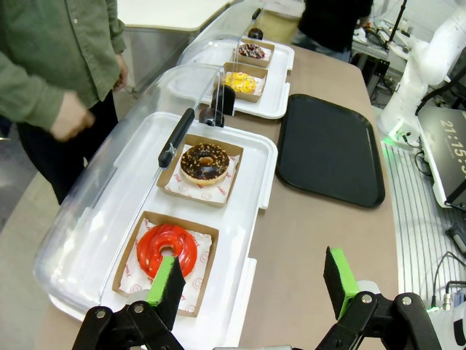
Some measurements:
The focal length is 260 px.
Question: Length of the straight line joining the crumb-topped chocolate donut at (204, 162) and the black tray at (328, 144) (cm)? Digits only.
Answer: 32.0

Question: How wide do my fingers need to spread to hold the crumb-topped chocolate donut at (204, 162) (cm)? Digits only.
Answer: 9.1

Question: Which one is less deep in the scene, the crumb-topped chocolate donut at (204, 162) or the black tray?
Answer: crumb-topped chocolate donut

